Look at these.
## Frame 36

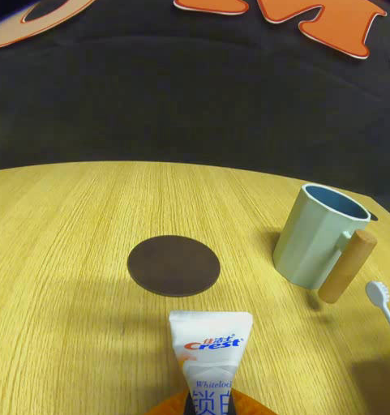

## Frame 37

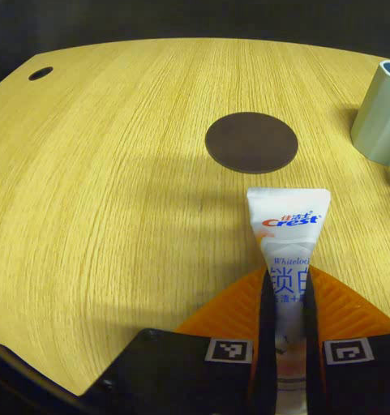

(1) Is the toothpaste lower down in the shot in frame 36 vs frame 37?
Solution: yes
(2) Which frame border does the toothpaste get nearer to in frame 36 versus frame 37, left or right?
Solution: left
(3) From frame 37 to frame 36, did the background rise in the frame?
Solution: no
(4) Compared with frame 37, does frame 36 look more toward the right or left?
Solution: right
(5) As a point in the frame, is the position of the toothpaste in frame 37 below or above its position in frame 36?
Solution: above
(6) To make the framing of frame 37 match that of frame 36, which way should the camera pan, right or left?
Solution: right
